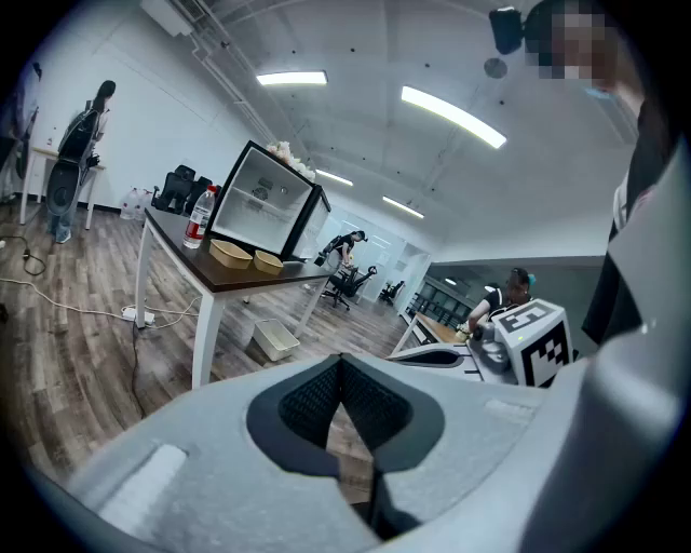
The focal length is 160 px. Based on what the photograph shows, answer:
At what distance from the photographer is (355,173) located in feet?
15.820

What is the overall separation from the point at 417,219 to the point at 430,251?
3.653ft

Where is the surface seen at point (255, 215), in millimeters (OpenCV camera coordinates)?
(-530, -359, 900)

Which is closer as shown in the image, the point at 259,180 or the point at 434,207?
the point at 259,180

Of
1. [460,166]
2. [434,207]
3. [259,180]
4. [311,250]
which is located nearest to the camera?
[259,180]

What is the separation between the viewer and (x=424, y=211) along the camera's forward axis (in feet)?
15.514

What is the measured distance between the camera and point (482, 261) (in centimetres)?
290.8

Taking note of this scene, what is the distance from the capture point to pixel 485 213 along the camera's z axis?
324.9 centimetres

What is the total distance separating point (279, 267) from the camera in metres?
0.679

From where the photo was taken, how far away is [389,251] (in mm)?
5155

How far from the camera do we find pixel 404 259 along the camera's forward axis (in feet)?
18.236

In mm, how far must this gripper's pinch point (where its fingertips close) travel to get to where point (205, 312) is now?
505

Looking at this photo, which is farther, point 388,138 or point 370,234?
point 370,234

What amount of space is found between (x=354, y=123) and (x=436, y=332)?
433.3 centimetres

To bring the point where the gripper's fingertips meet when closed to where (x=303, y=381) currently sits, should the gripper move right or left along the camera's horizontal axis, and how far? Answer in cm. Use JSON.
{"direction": "left", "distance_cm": 2.6}

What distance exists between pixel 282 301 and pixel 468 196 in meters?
4.797

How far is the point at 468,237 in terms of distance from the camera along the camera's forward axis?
12.259 feet

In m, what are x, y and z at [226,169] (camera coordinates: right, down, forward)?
(-2.512, -2.283, 2.735)

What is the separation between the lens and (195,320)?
105.1 centimetres

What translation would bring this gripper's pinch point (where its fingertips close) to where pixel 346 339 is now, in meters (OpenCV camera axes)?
(0.049, 0.872, 2.083)

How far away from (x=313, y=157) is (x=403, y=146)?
3.096 m

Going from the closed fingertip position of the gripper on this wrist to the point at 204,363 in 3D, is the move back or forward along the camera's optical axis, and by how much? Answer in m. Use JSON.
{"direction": "forward", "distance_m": 0.322}

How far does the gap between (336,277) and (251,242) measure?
249.3cm

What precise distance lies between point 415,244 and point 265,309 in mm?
4775

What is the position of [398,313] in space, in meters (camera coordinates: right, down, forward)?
(1.923, 1.349, 5.255)

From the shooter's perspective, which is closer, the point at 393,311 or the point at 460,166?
the point at 460,166

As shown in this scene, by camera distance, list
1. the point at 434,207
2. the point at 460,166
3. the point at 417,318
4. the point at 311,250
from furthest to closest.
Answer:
the point at 434,207 > the point at 460,166 > the point at 417,318 > the point at 311,250
